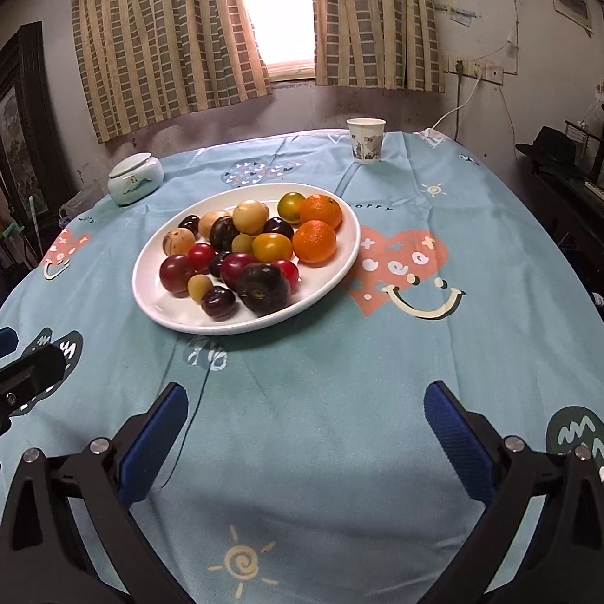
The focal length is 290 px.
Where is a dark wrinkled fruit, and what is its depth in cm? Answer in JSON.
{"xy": [263, 288], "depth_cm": 22.2}
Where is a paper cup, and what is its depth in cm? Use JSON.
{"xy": [366, 131], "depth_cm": 43.4}
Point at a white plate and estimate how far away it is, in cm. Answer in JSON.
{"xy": [188, 311], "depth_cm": 26.3}
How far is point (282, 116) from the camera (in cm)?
98.2
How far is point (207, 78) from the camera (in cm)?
76.1
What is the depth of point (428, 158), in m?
0.468
